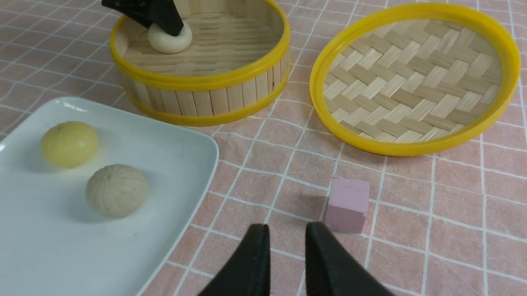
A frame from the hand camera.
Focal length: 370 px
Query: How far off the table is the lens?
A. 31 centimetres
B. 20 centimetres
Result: A. 31 centimetres
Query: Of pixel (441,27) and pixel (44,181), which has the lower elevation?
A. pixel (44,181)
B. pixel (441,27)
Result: A. pixel (44,181)
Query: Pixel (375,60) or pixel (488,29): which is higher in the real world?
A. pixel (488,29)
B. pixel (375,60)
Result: A. pixel (488,29)
